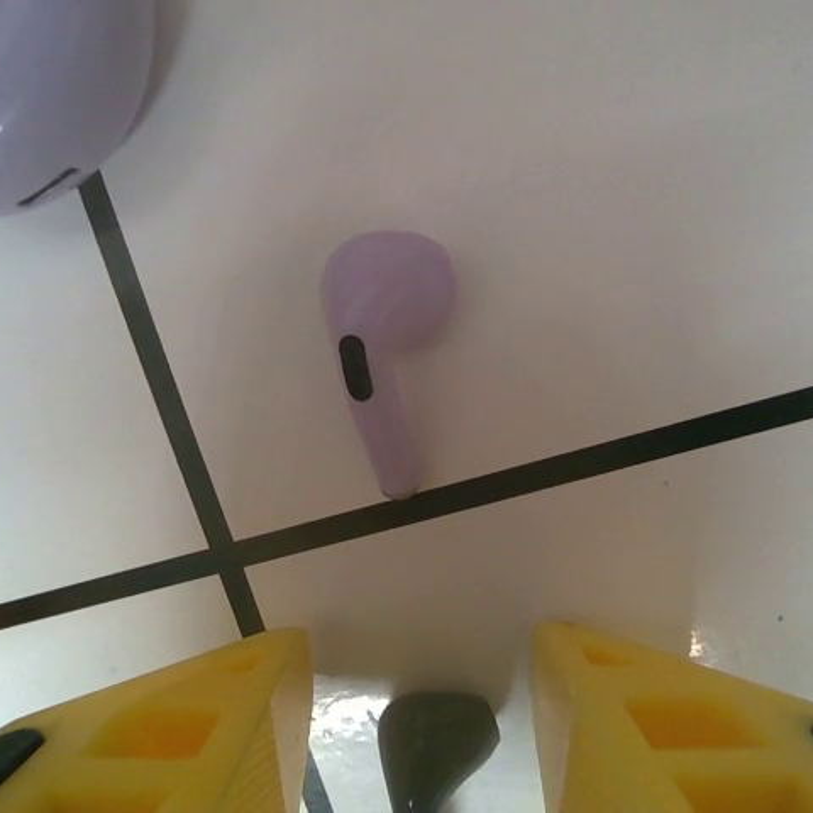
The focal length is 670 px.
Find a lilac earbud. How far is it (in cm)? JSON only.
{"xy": [381, 348], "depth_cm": 7.6}
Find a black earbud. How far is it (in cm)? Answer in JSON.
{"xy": [439, 746], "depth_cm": 9.0}
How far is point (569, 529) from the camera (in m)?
0.089
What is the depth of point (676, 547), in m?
0.088
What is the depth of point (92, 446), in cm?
9.5
